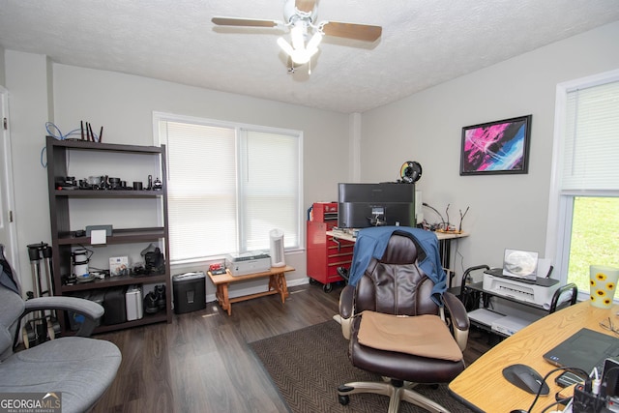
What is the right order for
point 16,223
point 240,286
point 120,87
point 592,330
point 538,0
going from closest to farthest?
1. point 592,330
2. point 538,0
3. point 16,223
4. point 120,87
5. point 240,286

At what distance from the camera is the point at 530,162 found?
223 cm

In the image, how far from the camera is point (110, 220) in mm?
2660

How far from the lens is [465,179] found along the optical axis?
2.72 meters

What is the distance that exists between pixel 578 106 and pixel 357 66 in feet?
5.96

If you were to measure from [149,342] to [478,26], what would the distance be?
146 inches

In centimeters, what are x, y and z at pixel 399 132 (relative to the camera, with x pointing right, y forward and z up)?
(121, 341, 99)

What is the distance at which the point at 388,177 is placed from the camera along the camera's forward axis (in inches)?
142

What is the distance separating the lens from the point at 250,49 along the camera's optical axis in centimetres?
219

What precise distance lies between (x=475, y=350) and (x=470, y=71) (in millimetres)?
2645

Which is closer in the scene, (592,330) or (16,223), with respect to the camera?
(592,330)

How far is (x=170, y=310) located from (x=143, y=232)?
851 mm

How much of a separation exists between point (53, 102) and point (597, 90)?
15.2 ft

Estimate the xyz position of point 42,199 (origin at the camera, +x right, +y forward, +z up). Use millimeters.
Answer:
(-2462, 2340, 62)

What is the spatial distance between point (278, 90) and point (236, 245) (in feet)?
6.63

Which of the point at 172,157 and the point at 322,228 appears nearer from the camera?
the point at 172,157

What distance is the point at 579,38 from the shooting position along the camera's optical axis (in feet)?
6.36

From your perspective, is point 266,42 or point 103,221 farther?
point 103,221

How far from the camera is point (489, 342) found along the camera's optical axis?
2.23 meters

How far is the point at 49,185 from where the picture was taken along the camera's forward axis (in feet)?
7.05

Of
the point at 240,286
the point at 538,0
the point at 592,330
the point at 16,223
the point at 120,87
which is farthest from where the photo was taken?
the point at 240,286

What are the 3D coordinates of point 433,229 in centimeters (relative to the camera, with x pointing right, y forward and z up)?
(142, 290, -26)

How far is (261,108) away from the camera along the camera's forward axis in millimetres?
3387
